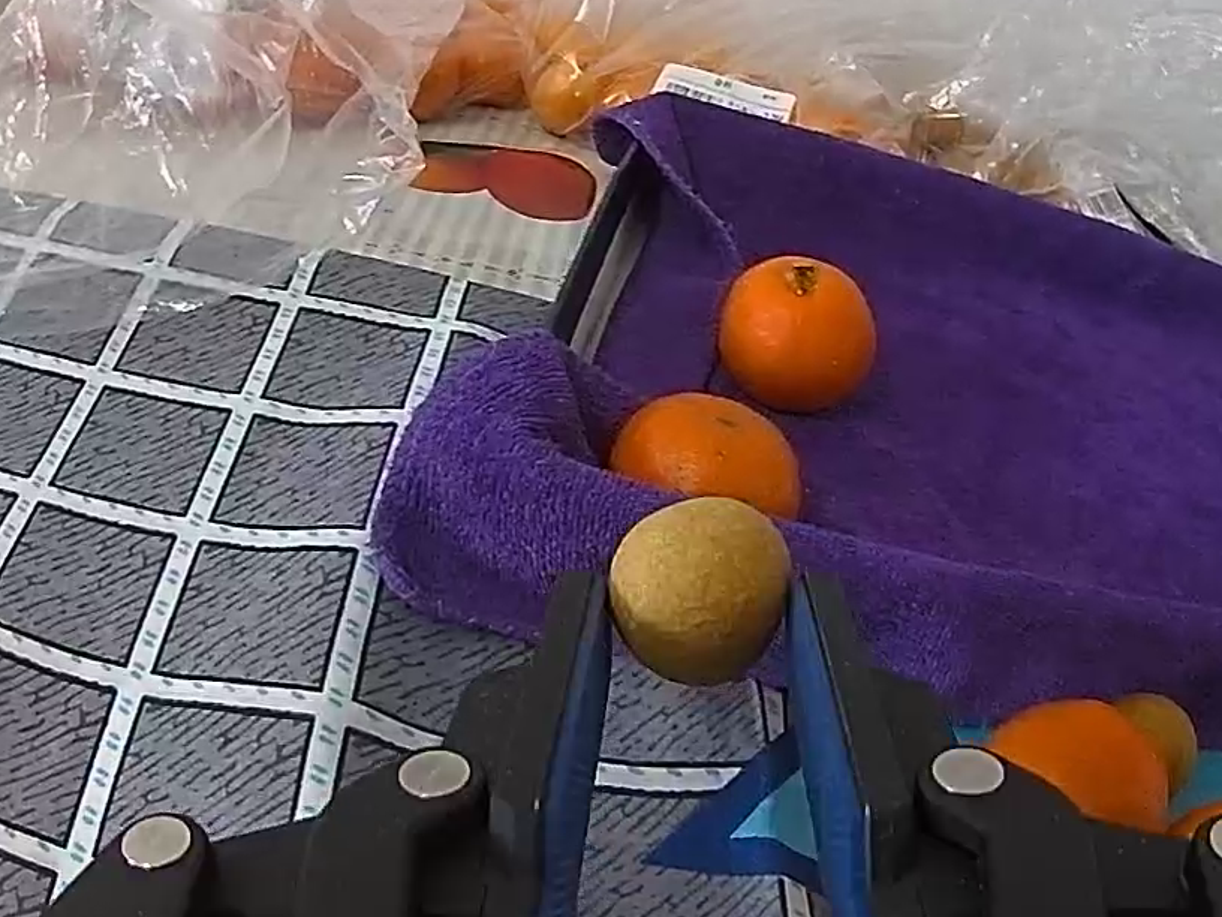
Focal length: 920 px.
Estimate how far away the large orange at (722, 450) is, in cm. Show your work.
Real size ≈ 3.7 cm
Edges: (624, 427), (797, 469)
Apparent size = √((797 − 624)² + (469 − 427)²) = 178 px
Distance = focal length × real size / apparent size = 920 × 3.7 / 178 = 19.1 cm
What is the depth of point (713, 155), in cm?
32.1
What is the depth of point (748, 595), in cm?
11.1
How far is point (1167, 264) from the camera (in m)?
0.336
